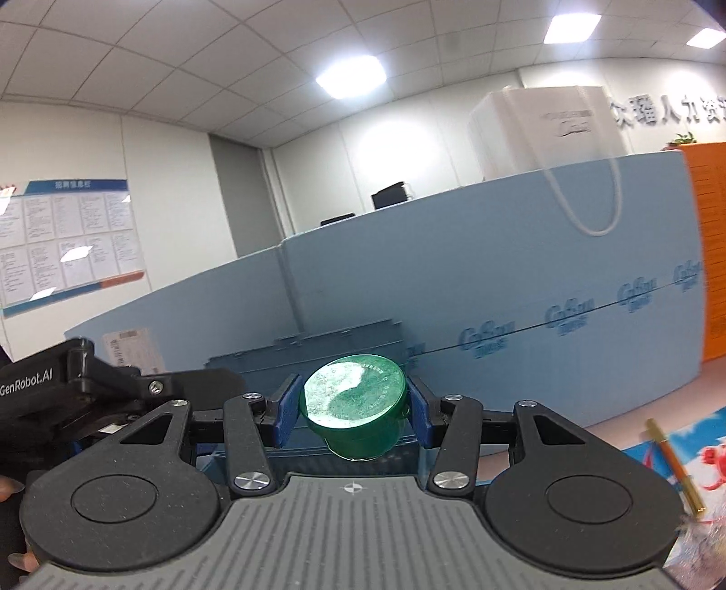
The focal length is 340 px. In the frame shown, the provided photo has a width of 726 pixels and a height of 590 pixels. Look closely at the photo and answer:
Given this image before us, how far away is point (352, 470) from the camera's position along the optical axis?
26.2 cm

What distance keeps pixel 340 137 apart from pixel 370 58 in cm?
141.4

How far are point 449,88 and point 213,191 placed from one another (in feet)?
9.52

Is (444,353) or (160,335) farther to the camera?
(160,335)

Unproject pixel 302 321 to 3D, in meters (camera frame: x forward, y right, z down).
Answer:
(0.329, -0.048, 0.019)

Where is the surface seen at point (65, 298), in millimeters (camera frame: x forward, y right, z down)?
(1492, -1719, -19)

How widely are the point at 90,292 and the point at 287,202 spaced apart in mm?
2921

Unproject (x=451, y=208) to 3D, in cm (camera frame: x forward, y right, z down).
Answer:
(28.0, 8.7, -8.2)

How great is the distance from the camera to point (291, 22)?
1702mm

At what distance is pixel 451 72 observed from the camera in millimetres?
2982

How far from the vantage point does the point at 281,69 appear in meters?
2.31

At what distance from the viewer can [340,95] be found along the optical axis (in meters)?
3.13

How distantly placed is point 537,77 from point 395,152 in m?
2.03

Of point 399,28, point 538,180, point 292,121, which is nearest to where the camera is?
point 538,180

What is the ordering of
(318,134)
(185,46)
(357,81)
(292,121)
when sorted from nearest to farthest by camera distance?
1. (185,46)
2. (357,81)
3. (292,121)
4. (318,134)

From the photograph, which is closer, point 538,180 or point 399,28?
point 538,180

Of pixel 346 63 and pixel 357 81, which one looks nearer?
pixel 346 63

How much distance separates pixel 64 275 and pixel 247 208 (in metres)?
2.29

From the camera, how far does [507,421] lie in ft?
0.28

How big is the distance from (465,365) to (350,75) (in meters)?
3.29

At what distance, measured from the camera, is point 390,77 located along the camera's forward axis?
2.93 meters

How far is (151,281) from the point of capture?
2186 mm

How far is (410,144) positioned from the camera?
3.61 metres
